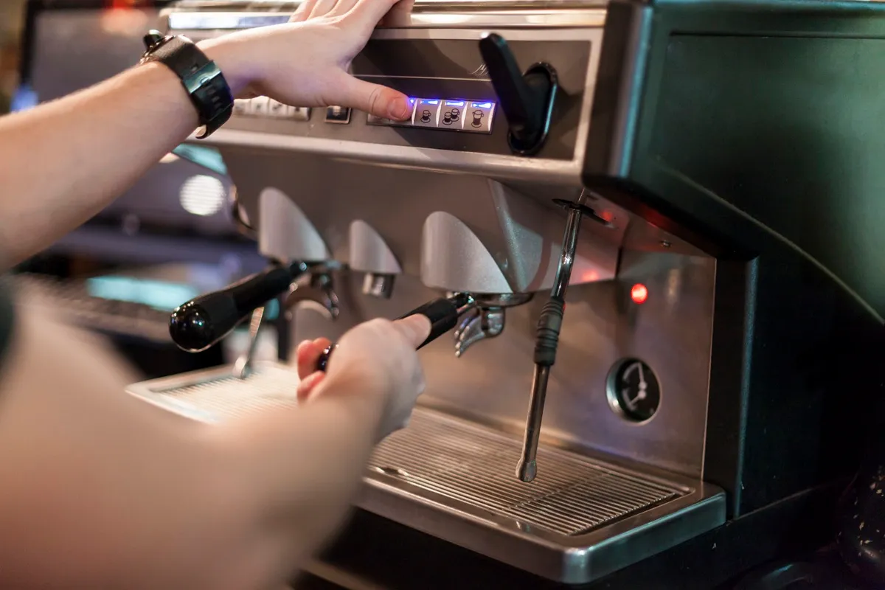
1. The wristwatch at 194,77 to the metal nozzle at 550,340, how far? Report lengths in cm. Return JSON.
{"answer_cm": 35.0}
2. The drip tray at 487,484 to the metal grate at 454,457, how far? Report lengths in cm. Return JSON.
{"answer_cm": 8.0}
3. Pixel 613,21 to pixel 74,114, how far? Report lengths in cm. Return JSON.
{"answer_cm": 40.2}
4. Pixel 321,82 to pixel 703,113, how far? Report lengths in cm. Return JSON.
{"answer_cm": 31.1}
